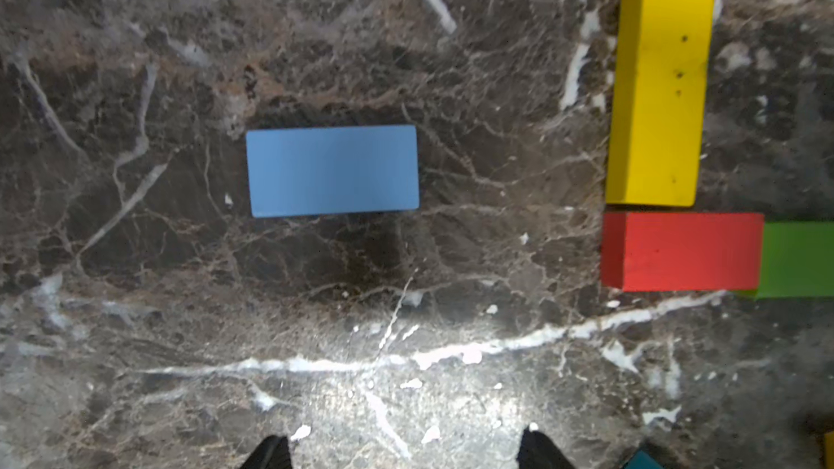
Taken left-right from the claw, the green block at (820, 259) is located 17.4cm right.
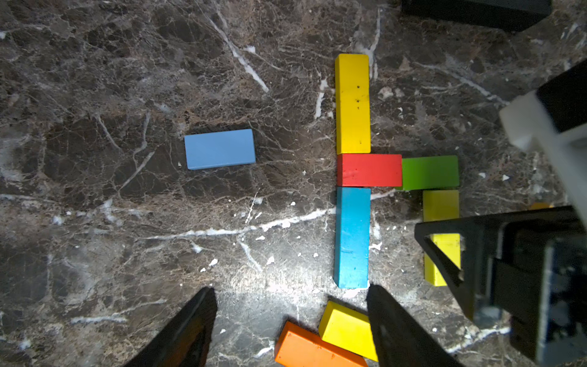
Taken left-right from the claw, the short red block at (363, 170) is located 7.2cm right.
